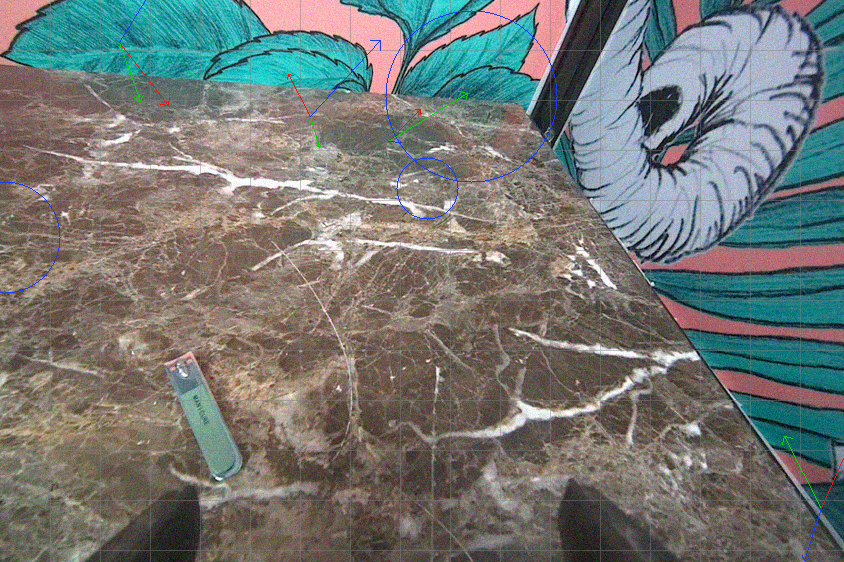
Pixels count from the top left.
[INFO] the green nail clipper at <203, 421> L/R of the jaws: left
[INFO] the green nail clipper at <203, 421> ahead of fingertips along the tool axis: 6.2 cm
